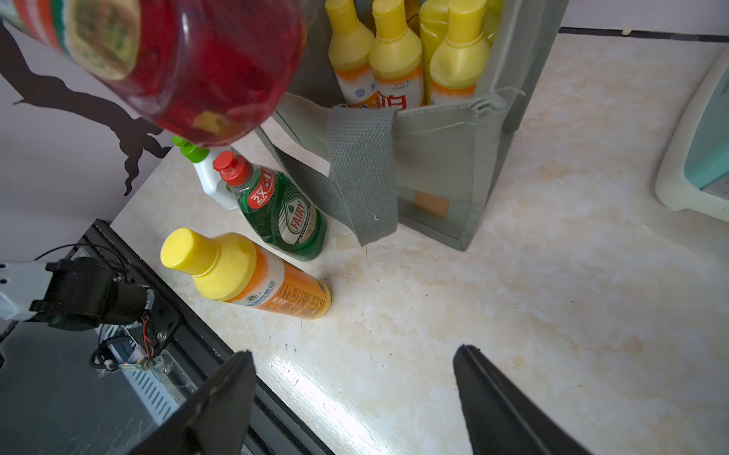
**relative position of the yellow pump bottle at (396, 62) wrt fingertips in gripper coords
Use metres.**
Right by 0.037 m, then up by 0.104 m, then forward by 0.221 m

**Would moving the gripper 0.04 m in its pointing direction leave it still before the orange yellow-capped bottle at (239, 273)? True or false?**
True

**What side-to-side motion aligns the claw with the orange yellow-capped bottle at (239, 273)? Use metres.**
Left by 0.093 m

